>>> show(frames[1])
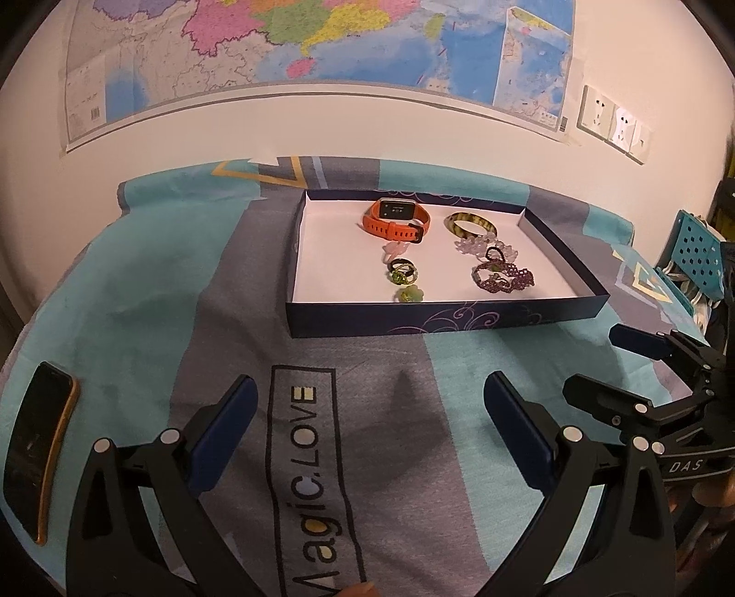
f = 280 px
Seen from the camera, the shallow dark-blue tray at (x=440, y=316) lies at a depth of 18.5 centimeters.
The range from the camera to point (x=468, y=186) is 38.4 centimeters.
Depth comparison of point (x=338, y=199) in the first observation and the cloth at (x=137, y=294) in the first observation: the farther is point (x=338, y=199) in the first observation.
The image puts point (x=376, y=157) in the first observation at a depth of 36.9 centimeters.
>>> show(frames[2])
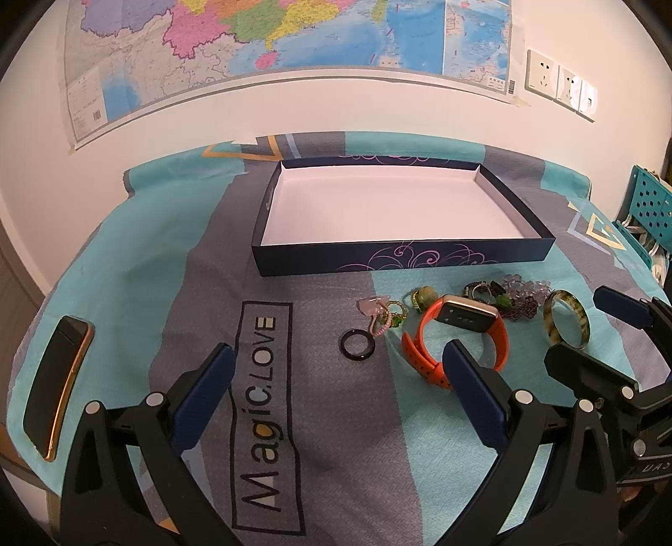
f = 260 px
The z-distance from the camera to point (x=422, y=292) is 18.1 centimeters.
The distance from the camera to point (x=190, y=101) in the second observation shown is 31.3 centimeters.
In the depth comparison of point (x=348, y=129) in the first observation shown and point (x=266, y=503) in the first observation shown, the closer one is point (x=266, y=503) in the first observation shown.
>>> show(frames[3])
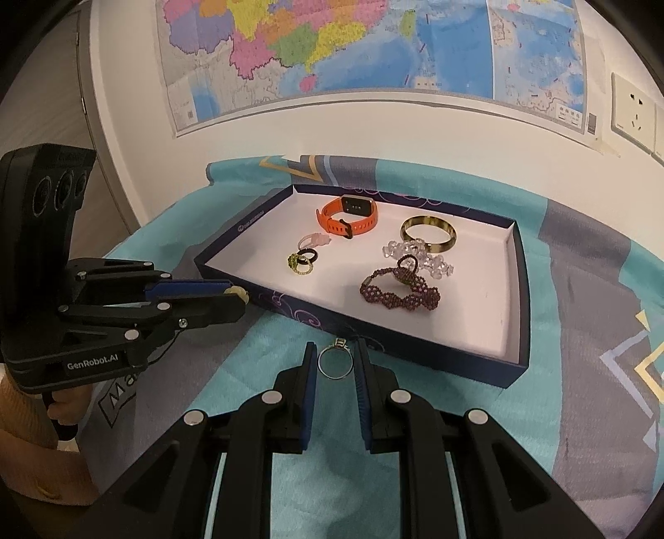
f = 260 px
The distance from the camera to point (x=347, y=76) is 27.7 centimeters.
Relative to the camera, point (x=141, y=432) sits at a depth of 13.2 centimeters.
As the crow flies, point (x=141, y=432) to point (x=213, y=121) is 60.8 centimeters.
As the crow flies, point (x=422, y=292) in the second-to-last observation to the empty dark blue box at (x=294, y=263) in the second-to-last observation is 9.8 centimeters.
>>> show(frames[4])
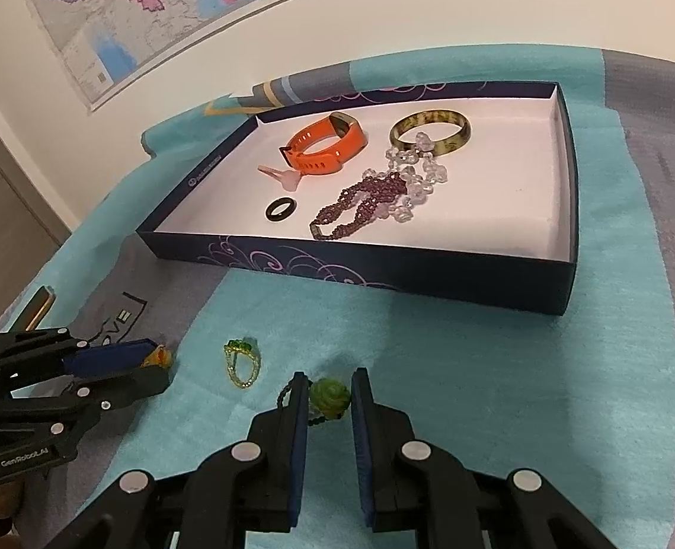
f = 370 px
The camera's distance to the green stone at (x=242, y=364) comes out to 17.4 centimeters.
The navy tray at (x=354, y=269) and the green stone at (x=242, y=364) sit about 7.3 centimeters from each other.
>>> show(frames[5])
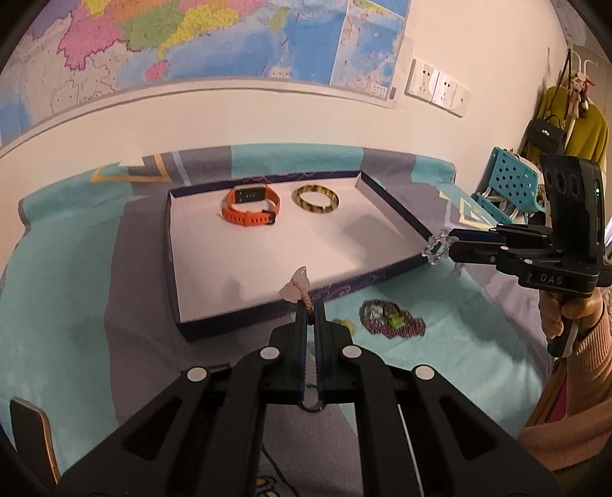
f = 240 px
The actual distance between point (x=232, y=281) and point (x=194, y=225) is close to 9.3 centimeters.
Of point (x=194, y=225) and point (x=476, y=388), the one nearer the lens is point (x=476, y=388).
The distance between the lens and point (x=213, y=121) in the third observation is 45.2 centimeters.
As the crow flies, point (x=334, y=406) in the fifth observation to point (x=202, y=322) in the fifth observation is 11.3 centimeters.
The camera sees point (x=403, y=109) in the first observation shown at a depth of 32.6 centimeters.
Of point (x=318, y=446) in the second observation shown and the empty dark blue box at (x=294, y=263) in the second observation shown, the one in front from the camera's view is point (x=318, y=446) in the second observation shown.
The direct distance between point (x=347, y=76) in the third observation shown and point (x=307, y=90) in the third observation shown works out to 7.6 centimeters.
